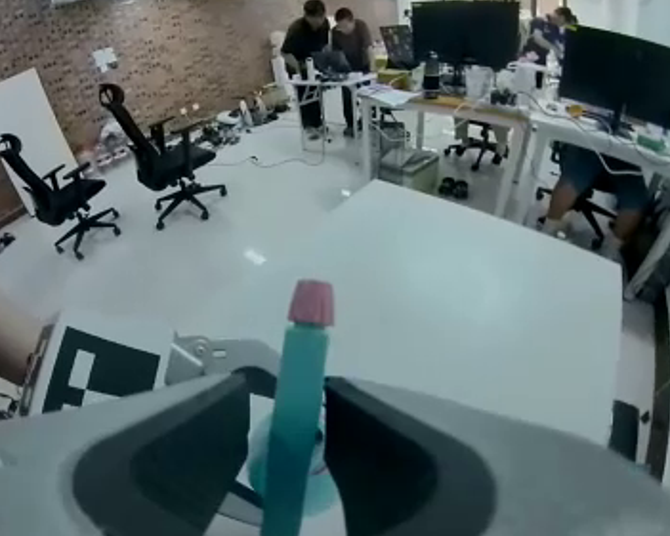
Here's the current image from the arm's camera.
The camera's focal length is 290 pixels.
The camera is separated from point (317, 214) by 1.95 metres.
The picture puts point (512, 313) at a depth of 0.43 metres.
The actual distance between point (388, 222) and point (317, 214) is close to 1.39 metres.
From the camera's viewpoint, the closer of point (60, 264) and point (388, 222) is point (388, 222).
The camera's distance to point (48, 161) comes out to 2.27 metres.
